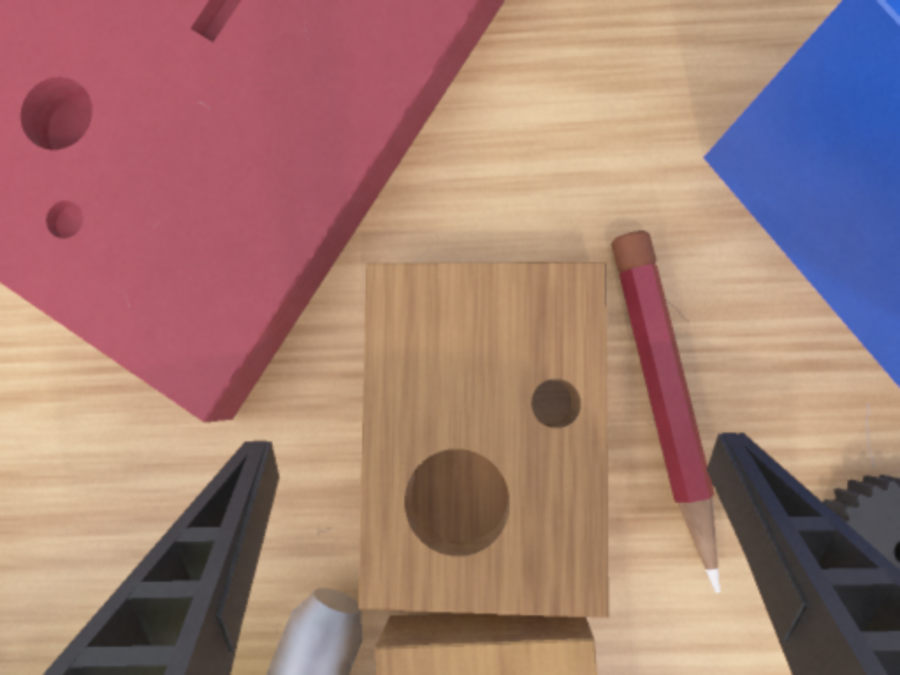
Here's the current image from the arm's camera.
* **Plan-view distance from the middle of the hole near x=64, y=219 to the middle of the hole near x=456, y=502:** 12.4 cm
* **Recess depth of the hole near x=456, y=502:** 1.5 cm
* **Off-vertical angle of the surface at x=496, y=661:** 90 deg
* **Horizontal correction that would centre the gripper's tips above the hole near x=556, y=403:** 1.8 cm
